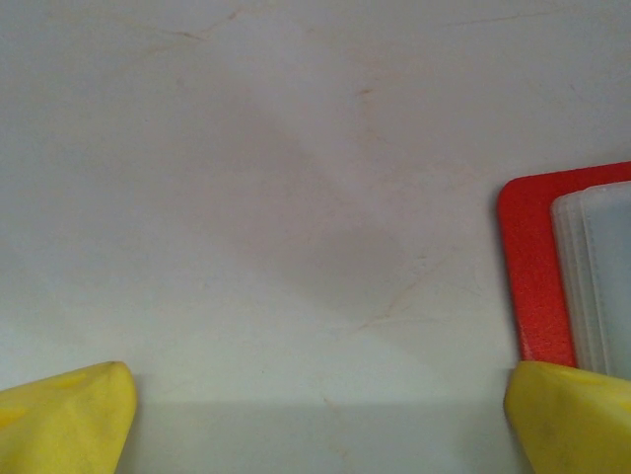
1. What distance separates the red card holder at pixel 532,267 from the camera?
About 9.3cm from the camera.
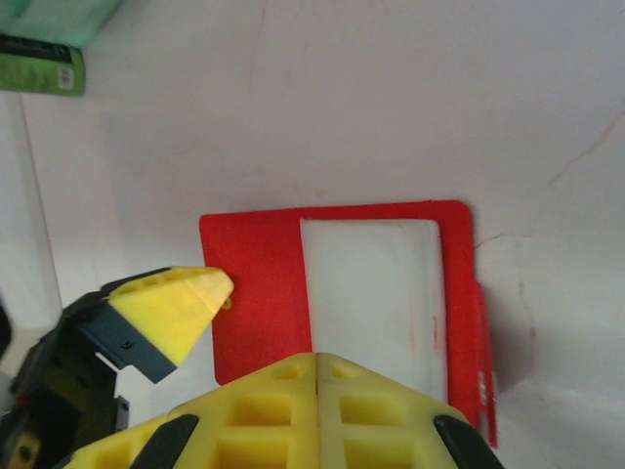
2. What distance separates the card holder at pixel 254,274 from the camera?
About 23.0cm from the camera.
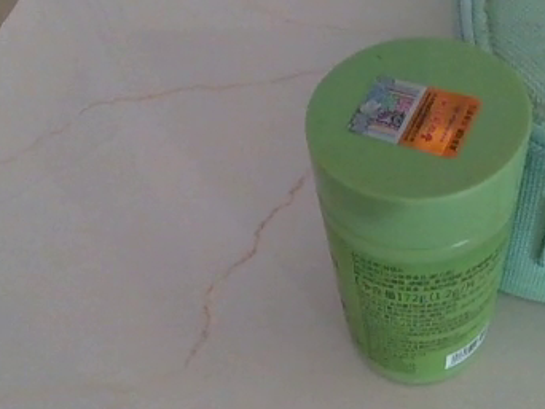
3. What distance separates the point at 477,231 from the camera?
About 13.6cm from the camera.
